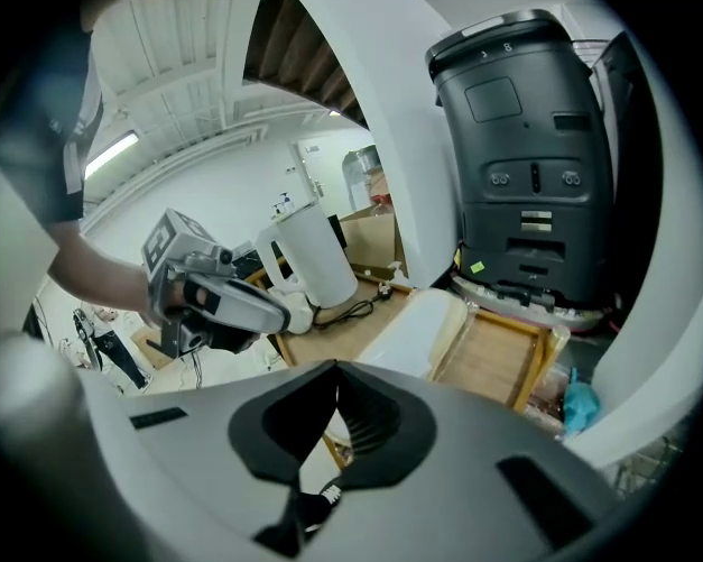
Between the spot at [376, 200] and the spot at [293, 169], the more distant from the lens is the spot at [293, 169].
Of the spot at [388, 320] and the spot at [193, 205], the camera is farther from the spot at [193, 205].
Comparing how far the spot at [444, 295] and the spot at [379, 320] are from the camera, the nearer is the spot at [444, 295].
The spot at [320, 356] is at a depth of 0.31 m.
